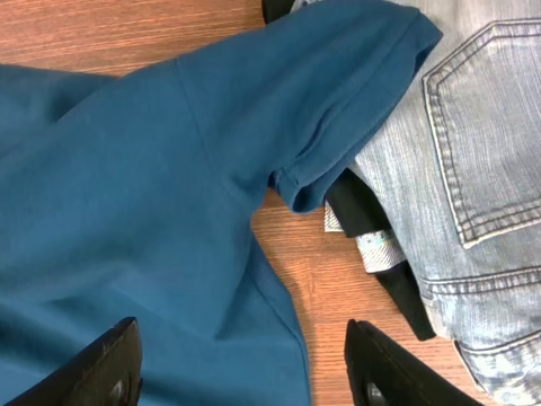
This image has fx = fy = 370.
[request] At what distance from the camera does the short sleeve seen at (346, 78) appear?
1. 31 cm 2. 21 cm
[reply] 2
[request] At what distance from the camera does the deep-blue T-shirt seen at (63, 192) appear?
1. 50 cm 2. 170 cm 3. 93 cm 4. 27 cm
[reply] 4
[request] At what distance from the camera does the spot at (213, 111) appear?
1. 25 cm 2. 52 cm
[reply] 1
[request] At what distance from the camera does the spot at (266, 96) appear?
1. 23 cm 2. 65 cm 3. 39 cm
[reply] 1
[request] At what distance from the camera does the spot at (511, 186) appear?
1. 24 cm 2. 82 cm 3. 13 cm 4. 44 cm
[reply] 1
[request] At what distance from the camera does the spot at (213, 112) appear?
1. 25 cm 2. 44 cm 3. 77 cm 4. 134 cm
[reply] 1
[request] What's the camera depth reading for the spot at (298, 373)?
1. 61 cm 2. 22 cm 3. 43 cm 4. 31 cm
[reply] 4
